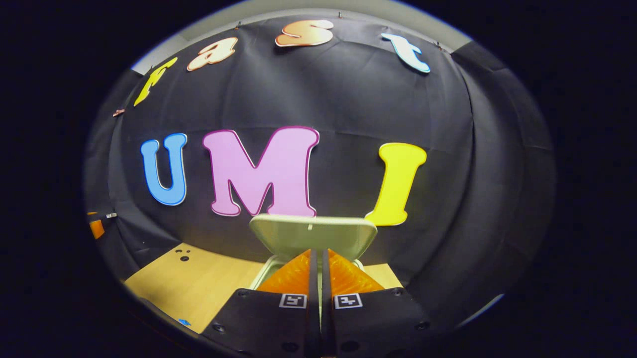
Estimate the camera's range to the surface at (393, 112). 14.6in.
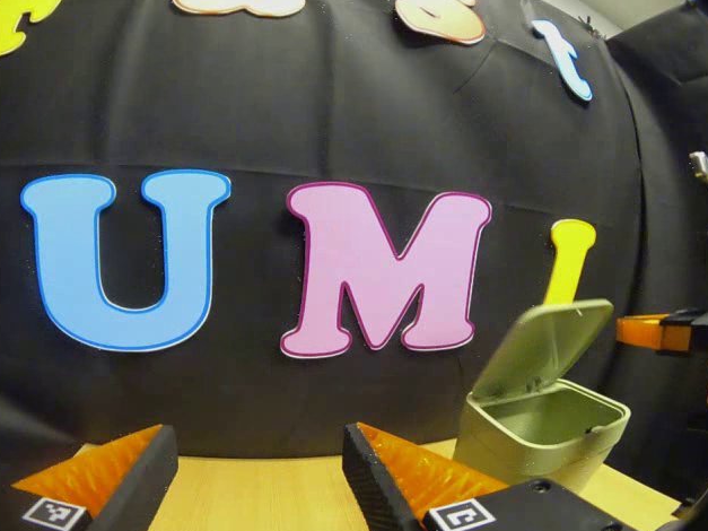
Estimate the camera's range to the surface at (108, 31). 14.9in.
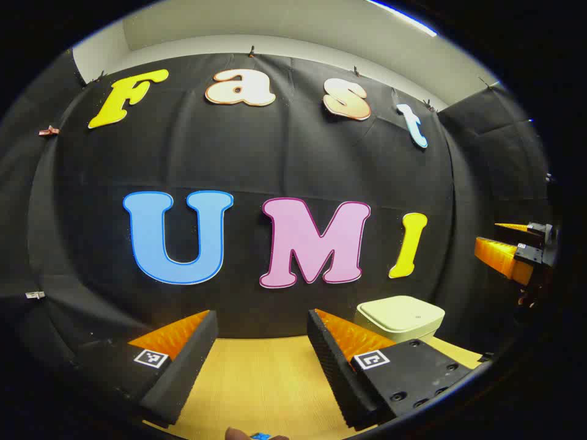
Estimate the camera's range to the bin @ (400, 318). 13.7in.
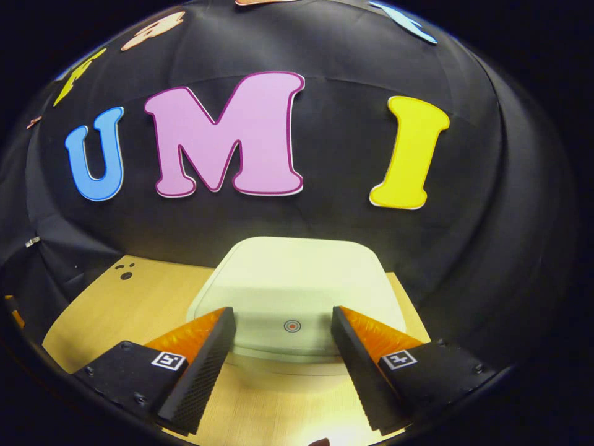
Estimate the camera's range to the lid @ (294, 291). 7.4in.
